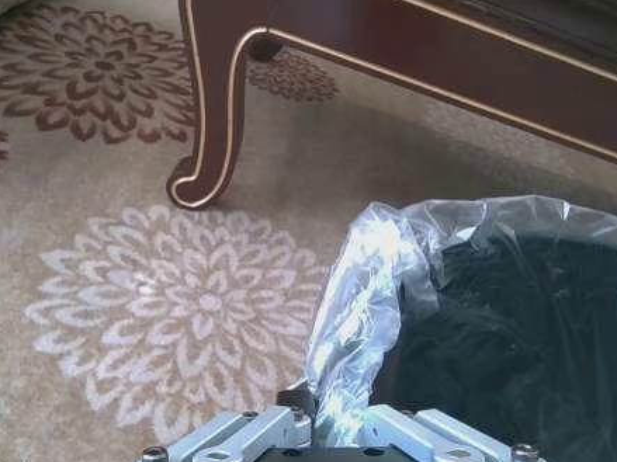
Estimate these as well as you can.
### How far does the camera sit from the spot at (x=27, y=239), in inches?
28.6

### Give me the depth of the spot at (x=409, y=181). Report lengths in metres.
1.190

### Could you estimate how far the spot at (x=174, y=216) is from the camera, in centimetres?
86.0

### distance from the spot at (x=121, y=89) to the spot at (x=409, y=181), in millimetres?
615

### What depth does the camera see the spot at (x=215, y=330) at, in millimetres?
711

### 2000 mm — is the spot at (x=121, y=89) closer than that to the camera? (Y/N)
Y

